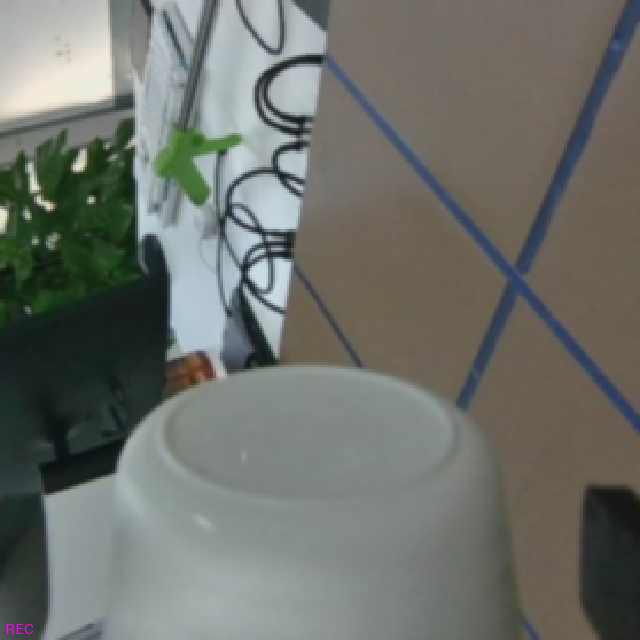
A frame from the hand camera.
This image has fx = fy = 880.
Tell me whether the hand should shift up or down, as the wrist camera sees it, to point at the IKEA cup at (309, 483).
Up, as the camera sees it.
